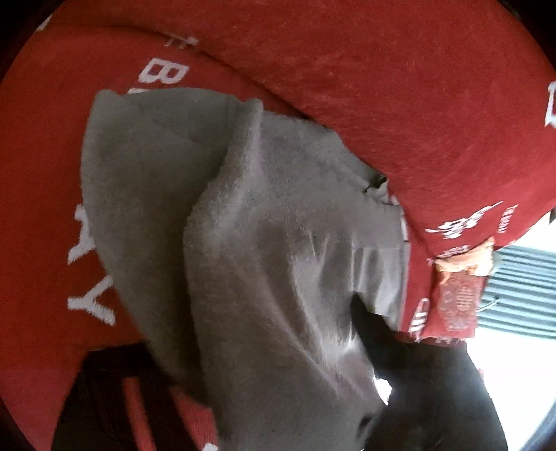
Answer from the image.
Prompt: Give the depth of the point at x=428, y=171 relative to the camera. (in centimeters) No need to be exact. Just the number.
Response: 21

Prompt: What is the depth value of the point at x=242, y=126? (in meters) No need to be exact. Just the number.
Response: 0.13

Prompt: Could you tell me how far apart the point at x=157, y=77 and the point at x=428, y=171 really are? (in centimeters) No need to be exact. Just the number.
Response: 29

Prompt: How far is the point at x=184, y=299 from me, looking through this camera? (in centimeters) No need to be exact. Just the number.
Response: 10

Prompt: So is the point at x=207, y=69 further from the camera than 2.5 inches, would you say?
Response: Yes.

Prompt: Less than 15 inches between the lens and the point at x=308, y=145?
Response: Yes.

